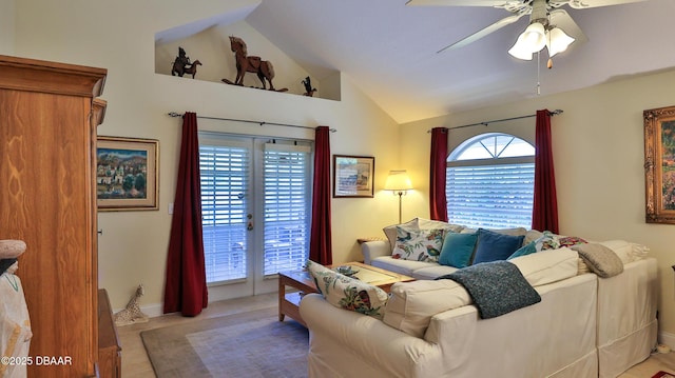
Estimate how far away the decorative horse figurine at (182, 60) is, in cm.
438.3
